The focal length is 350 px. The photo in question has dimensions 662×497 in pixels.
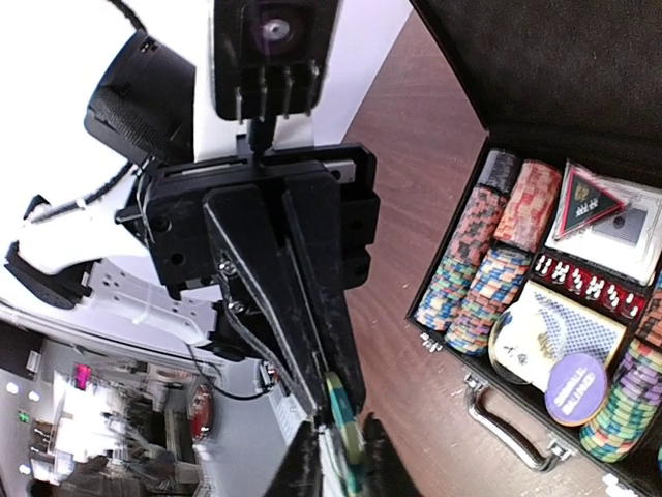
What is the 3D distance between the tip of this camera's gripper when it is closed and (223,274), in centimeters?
7.1

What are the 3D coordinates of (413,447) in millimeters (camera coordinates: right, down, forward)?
(78, 206, 313)

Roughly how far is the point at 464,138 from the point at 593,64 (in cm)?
21.3

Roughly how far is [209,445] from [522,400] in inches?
32.38

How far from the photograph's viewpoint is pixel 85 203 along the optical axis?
0.251 metres

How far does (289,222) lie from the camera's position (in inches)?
4.41

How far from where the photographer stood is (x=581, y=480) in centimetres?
17.3

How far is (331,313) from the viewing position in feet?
0.327

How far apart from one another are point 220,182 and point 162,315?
1.257ft

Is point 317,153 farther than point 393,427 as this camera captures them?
No

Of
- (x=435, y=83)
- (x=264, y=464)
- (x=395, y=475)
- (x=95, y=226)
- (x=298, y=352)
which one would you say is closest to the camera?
(x=395, y=475)

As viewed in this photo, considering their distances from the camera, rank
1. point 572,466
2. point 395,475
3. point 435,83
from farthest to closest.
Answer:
point 435,83, point 572,466, point 395,475

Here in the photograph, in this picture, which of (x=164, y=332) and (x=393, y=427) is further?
(x=164, y=332)

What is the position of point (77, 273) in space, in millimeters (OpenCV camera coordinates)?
(-309, 33, 339)

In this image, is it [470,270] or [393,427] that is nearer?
[470,270]

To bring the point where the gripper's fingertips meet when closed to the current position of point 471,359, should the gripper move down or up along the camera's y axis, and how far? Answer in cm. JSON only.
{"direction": "down", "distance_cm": 3.6}

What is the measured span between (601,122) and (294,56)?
0.806 ft

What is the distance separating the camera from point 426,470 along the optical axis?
28.8cm

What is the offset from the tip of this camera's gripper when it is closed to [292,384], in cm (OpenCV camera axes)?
(-1.5, -1.2, 0.9)

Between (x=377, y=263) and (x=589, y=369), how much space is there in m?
0.307

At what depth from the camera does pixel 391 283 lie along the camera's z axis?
42.1 cm

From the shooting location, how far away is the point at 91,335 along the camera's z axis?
2.109 feet

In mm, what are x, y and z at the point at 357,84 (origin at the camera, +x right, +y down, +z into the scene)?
(41, -316, 638)

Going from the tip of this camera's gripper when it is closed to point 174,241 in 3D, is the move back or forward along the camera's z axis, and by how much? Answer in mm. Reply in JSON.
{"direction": "forward", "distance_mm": 31}

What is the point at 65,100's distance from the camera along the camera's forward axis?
439 millimetres

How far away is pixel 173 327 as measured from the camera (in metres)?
0.446

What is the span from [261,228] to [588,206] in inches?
9.29
